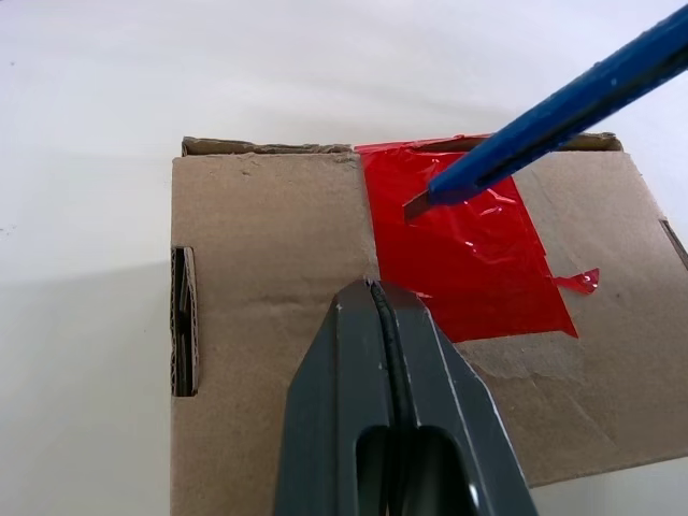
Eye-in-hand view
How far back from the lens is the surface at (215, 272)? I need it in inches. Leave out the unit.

3.9

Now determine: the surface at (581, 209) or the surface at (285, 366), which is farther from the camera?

surface at (581, 209)

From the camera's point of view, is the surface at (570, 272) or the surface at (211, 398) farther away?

surface at (570, 272)

